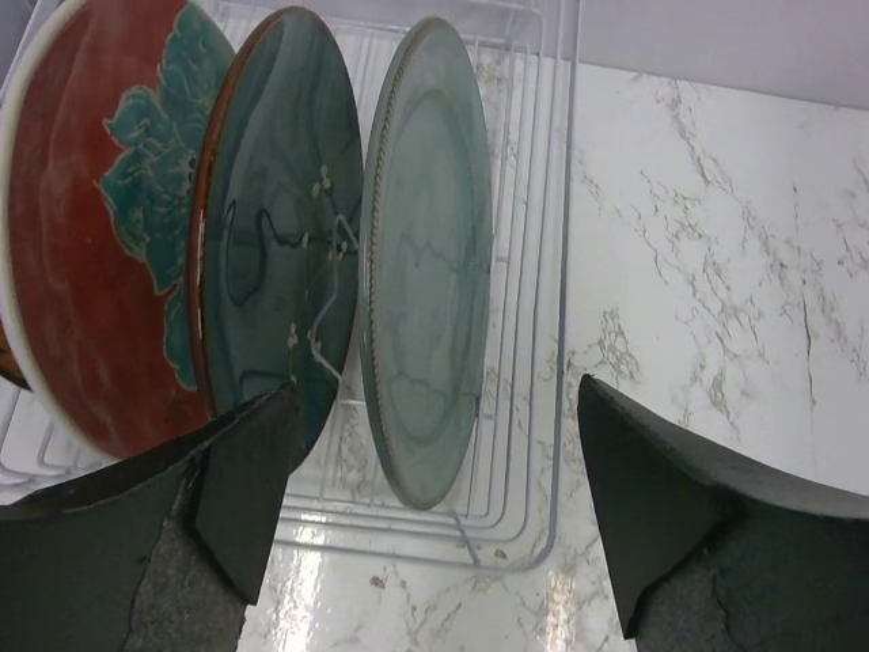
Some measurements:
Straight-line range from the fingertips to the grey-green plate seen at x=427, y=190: 11 cm.
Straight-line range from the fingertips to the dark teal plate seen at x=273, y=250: 11 cm.
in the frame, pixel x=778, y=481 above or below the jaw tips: Below.
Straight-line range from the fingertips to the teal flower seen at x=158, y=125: 20 cm.
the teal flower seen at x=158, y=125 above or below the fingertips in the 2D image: Above.
